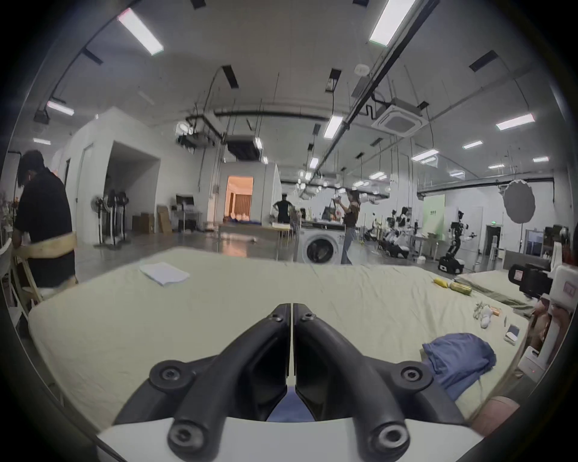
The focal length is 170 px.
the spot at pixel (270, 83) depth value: 4.20 m
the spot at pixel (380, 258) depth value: 4.32 m
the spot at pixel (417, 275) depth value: 0.98 m
